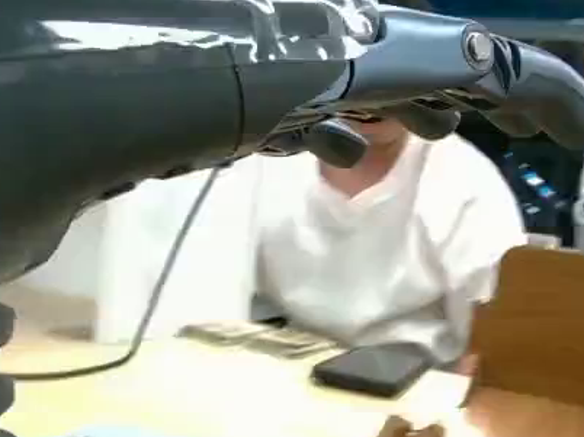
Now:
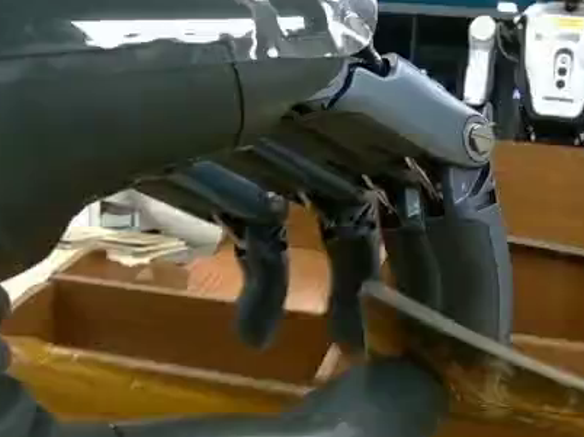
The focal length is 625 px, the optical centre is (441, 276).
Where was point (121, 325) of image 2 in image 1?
out of view
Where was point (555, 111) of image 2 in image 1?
out of view
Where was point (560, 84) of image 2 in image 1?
out of view
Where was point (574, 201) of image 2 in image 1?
out of view
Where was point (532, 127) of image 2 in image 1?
out of view
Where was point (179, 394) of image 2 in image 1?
out of view
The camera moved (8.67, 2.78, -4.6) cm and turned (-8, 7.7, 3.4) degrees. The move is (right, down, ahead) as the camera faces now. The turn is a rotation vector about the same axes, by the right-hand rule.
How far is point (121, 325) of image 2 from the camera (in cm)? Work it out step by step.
In image 1: out of view, so can't triangulate
Depth by eye ≈ 19.5 cm
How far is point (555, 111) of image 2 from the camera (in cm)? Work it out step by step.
In image 1: out of view, so can't triangulate
Depth by eye ≈ 202.2 cm
